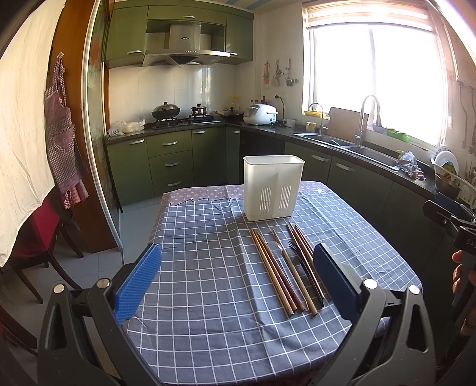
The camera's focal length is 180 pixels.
Q1. From the camera, how far is the white slotted utensil holder at (274, 188)?
A1. around 432 mm

Q2. Not the pixel distance, the real one: how far is the white slotted utensil holder at (274, 188) from the blue-grey checked cloth at (208, 267)?
A2. around 235 mm

Q3. From where this photo was taken, how far away is the blue-grey checked cloth at (208, 267)?
A3. around 334 mm

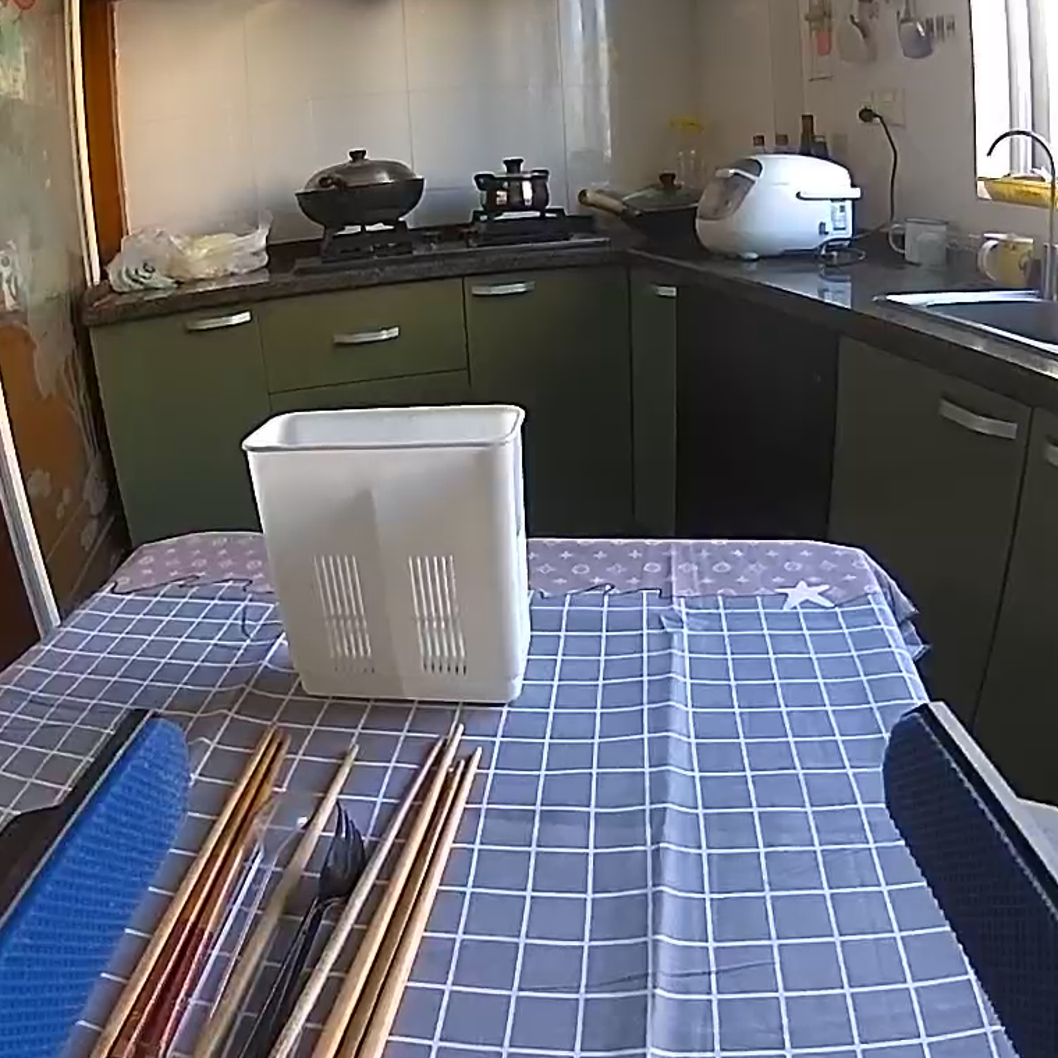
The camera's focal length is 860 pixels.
Q4. From the camera, how far is the dark fork at (326, 888)?
A4. around 342 mm

Q5. Not the pixel distance, the real one: how far is the blue-grey checked cloth at (744, 820) from the white slotted utensil holder at (393, 549)?
A5. around 221 mm

Q6. From where this photo was taken, how far away is the blue-grey checked cloth at (744, 820)?
A6. around 371 mm

